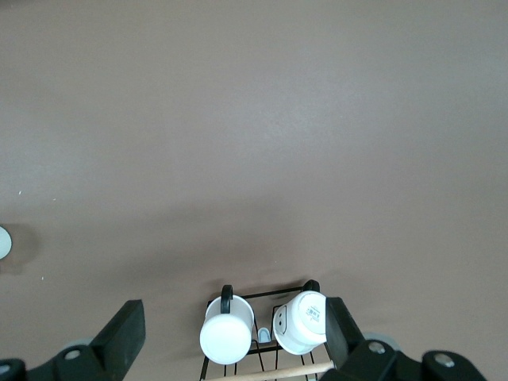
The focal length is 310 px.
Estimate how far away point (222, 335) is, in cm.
50.8
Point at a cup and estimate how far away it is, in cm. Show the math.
Pixel: (226, 331)
Edge pixels: (219, 362), (237, 296)
Size in pixels = √((237 − 219)² + (362 − 296)²) = 68 px
Actual size ≈ 11.5 cm
Distance from the camera = focal length × actual size / size in pixels = 310 × 11.5 / 68 = 52.4 cm
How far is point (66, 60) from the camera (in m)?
0.59
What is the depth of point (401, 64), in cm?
60.6
